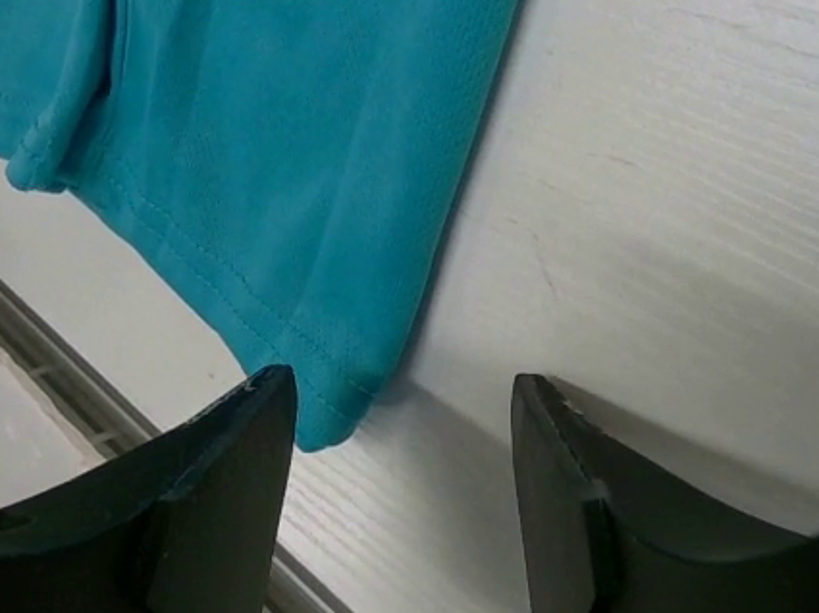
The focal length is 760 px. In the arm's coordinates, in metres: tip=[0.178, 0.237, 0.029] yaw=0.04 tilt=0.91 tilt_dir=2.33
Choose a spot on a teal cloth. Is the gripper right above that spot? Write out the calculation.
Teal cloth: pixel (234, 39)
Going straight down, the gripper lands at: (457, 372)
Gap right in the picture ~ -0.066 m
Gap up in the picture ~ 0.071 m
Picture right, in the arm's axes = (cos(yaw), sin(yaw)) = (cos(0.04), sin(0.04)) = (0.999, 0.040)
Picture up, in the arm's axes = (-sin(yaw), cos(yaw)) = (-0.040, 0.999)
Move = gap right * picture right + gap up * picture up = -0.066 * (0.999, 0.040) + 0.071 * (-0.040, 0.999) = (-0.069, 0.068) m
Goal = tip + move = (0.178, 0.237) + (-0.069, 0.068) = (0.109, 0.305) m
Length of the move = sqrt((-0.069)**2 + 0.068**2) = 0.097 m
Lined up (within 0.02 m)? 0.097 >= 0.02, so no
